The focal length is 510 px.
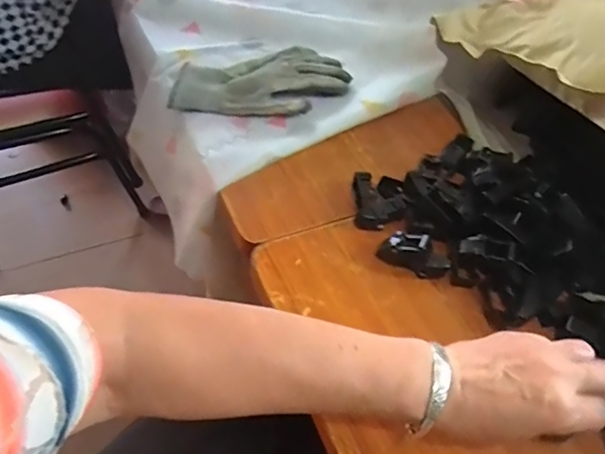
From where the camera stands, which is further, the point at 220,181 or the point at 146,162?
the point at 146,162

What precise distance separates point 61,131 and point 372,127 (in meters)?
0.66

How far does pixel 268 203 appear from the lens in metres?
0.52

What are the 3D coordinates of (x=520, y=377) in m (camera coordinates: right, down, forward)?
(0.149, 0.103, 0.350)

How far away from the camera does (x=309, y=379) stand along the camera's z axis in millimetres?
330

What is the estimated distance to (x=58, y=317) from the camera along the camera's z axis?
0.27 m

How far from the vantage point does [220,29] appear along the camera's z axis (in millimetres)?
695

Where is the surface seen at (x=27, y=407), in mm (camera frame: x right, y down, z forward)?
(-122, 80, 228)

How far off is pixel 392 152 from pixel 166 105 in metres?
0.27

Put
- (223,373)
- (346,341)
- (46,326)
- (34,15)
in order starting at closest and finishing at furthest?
(46,326) → (223,373) → (346,341) → (34,15)

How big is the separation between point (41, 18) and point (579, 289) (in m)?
0.84

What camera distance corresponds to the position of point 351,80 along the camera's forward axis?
64.6 centimetres

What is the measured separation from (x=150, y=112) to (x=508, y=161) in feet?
1.42

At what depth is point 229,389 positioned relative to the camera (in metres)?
0.32

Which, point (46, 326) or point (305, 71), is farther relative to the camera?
point (305, 71)

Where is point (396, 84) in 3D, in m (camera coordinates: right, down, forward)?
(0.119, -0.181, 0.651)

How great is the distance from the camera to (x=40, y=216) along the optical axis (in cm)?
117.4

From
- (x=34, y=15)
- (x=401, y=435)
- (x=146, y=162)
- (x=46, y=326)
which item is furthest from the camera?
(x=34, y=15)

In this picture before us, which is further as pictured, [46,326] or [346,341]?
[346,341]

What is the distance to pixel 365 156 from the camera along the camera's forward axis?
58.5 cm

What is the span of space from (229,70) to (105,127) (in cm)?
47.7

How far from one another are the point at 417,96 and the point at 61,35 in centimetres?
58.4

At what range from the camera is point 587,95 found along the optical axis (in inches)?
18.98
